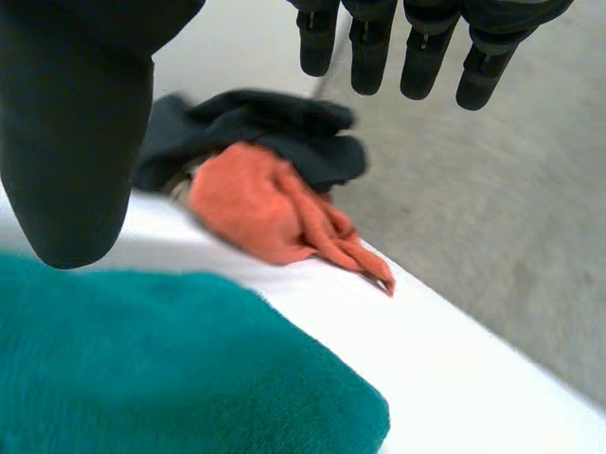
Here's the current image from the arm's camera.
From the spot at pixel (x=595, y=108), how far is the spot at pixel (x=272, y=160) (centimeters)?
roughly 48.8 cm
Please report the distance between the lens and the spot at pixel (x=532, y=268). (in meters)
roughly 0.588 m
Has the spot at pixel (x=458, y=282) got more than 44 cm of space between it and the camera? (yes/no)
yes
